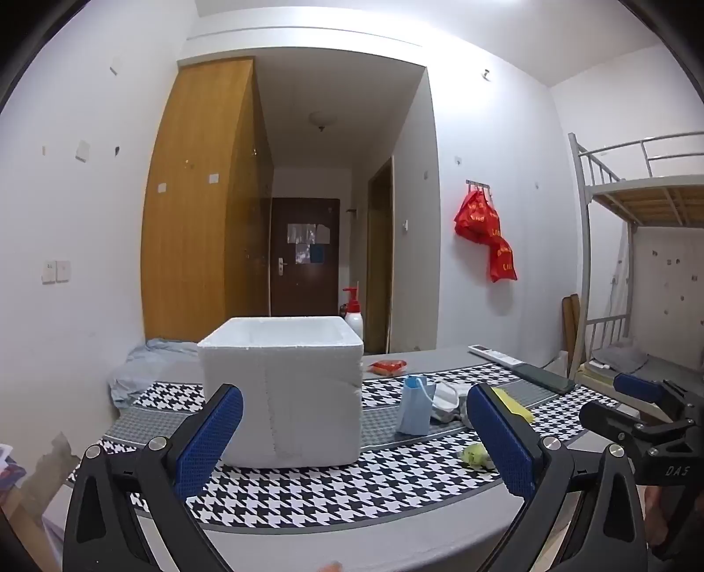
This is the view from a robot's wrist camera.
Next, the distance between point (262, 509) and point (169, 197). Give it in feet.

5.6

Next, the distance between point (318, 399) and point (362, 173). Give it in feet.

11.4

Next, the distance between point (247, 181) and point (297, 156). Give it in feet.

6.0

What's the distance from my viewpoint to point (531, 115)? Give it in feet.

5.2

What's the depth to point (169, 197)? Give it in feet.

4.1

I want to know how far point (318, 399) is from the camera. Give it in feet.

0.9

